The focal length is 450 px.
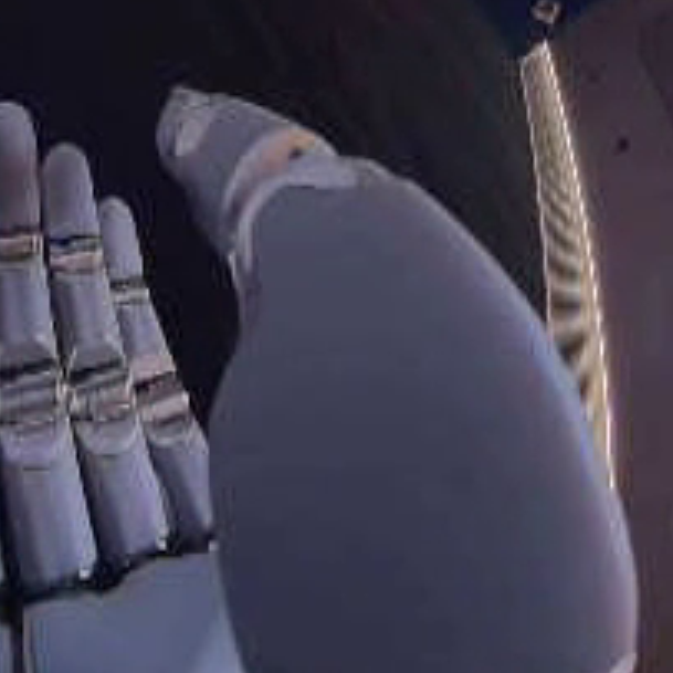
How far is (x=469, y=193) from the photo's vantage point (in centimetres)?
140.7

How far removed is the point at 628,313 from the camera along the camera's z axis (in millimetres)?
1540

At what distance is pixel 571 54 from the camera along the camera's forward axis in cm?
209.8

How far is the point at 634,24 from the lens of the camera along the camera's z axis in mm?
1797

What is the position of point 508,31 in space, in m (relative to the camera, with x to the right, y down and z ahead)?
(1.052, -1.372, 2.297)

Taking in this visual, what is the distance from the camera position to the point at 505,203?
1.712 meters

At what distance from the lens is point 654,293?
1467 mm

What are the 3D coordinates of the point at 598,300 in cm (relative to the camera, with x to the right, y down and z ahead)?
(104.9, -9.6, 165.8)

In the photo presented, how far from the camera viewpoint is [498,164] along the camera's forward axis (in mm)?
1729

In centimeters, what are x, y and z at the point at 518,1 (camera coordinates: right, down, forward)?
(107.5, -144.3, 214.6)

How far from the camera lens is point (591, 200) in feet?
5.945

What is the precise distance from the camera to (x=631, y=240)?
1604 mm
